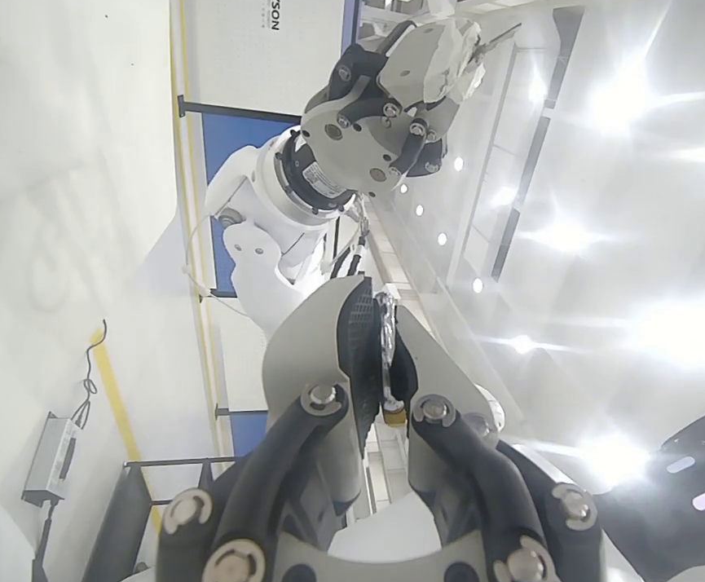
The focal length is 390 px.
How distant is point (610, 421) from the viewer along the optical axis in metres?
4.090

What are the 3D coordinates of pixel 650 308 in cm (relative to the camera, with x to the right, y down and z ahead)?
(313.6, 17.2, 374.2)

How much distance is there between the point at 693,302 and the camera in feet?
11.135

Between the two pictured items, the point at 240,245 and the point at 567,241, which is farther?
the point at 567,241

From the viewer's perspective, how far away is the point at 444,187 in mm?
6550

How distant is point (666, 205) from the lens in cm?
359.6

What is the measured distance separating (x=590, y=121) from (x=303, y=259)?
5200mm

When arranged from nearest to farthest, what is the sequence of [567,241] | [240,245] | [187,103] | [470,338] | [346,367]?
[346,367] < [240,245] < [187,103] < [567,241] < [470,338]

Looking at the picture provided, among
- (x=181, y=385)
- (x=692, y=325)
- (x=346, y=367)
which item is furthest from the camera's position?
(x=692, y=325)

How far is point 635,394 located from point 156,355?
4.583 m

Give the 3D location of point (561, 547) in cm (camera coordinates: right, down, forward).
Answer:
(3.7, 4.5, 6.1)

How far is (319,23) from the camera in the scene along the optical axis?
8.029 feet

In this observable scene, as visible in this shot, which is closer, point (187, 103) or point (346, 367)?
point (346, 367)

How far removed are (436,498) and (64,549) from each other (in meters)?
1.906

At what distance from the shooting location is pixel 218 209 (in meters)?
0.354

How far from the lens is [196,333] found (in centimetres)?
343.8

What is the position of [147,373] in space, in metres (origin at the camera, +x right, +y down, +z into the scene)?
(-1.190, 0.483, 2.348)

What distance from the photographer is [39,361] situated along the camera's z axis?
1.032 feet

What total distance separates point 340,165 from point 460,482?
0.736 ft

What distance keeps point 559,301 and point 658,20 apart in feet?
10.254

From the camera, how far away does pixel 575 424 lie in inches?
176.35

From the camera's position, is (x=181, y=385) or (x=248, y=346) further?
(x=248, y=346)

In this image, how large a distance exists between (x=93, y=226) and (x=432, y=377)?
404 mm
